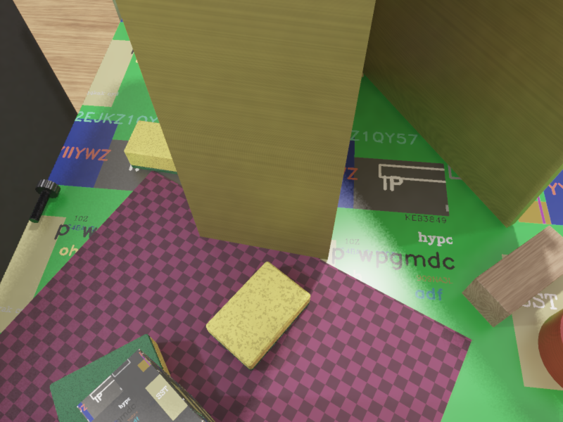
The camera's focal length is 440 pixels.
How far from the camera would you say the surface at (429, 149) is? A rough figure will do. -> approximately 0.65 m
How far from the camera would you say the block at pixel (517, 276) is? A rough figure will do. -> approximately 0.49 m
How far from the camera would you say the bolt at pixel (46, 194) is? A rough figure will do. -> approximately 0.59 m
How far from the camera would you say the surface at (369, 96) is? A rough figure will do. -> approximately 0.70 m
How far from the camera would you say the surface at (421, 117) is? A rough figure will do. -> approximately 0.63 m
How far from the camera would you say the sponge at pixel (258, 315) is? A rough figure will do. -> approximately 0.49 m
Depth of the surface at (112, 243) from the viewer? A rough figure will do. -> approximately 0.57 m
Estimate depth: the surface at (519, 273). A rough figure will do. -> approximately 0.49 m
